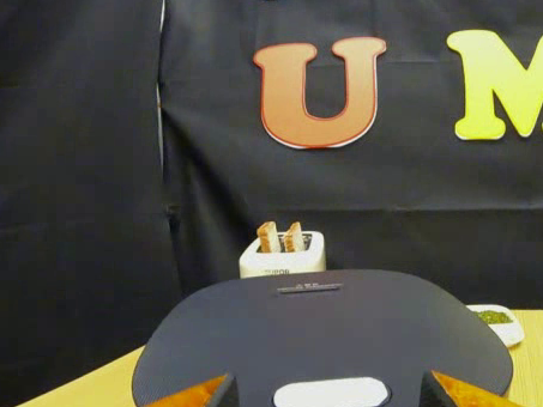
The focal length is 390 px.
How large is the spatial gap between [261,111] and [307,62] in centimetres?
16.1

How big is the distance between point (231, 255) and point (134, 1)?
0.796 m

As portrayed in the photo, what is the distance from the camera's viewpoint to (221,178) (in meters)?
0.869

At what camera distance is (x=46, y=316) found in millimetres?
715

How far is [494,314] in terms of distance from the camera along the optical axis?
497 mm

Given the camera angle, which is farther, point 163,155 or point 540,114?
point 163,155

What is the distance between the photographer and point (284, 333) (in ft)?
0.669

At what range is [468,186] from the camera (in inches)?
26.42

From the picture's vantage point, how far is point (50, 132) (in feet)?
2.414

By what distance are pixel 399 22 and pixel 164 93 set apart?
0.598 meters

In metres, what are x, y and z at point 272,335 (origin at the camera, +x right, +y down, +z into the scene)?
(-0.001, 0.084, 0.203)

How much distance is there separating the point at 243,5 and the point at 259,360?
0.956 meters

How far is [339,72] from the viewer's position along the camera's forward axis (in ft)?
2.517

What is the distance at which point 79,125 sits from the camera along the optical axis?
78.1 cm

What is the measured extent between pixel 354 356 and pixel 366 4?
33.21 inches

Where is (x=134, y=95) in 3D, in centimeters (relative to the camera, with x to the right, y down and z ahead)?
(-34.7, -30.1, 87.3)

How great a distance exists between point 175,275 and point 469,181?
2.401ft

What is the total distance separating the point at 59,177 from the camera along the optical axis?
75.3 cm

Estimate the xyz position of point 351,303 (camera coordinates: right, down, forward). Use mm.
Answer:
(50, 73, 232)

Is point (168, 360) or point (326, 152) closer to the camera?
point (168, 360)

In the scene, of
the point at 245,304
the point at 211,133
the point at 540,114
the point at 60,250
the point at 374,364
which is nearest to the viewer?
the point at 374,364

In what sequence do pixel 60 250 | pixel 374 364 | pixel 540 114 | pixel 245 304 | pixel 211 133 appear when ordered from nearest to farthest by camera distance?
pixel 374 364, pixel 245 304, pixel 540 114, pixel 60 250, pixel 211 133

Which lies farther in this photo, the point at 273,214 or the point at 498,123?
the point at 273,214
